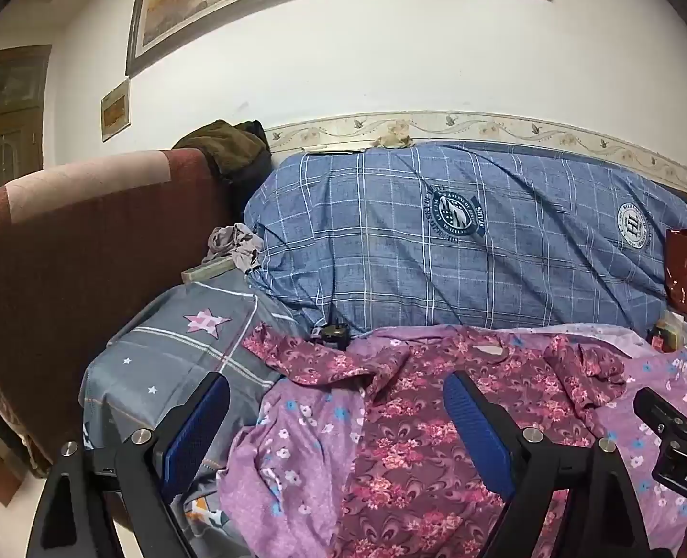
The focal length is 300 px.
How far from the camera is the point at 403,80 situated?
0.943 m

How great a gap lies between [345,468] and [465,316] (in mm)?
535

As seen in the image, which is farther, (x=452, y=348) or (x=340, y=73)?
(x=340, y=73)

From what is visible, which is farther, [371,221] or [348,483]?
[371,221]

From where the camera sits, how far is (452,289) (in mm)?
770

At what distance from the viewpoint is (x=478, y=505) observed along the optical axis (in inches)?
11.32

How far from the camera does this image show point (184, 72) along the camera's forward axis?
105.8cm

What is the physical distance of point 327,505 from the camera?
1.049ft

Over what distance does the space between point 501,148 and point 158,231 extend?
1.059 meters

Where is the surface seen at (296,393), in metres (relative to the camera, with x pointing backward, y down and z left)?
(-0.549, 0.224, 0.092)

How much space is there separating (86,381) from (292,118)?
113.9 cm

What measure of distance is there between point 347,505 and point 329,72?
1.316 m

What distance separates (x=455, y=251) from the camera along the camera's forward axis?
0.775 meters

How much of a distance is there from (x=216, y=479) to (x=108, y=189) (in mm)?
640

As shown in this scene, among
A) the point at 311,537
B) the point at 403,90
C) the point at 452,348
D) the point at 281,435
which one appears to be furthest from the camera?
the point at 403,90

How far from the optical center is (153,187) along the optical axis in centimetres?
64.2

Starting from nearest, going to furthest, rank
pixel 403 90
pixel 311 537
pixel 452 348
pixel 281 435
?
pixel 311 537
pixel 281 435
pixel 452 348
pixel 403 90

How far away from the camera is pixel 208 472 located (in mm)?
349

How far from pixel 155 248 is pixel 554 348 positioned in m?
1.033

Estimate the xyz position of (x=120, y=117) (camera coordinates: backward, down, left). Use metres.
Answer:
(-1.186, -0.990, 1.306)

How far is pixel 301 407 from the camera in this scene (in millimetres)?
508

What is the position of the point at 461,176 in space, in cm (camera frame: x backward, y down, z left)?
(-75.7, -29.0, -33.4)

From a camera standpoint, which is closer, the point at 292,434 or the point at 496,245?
the point at 292,434
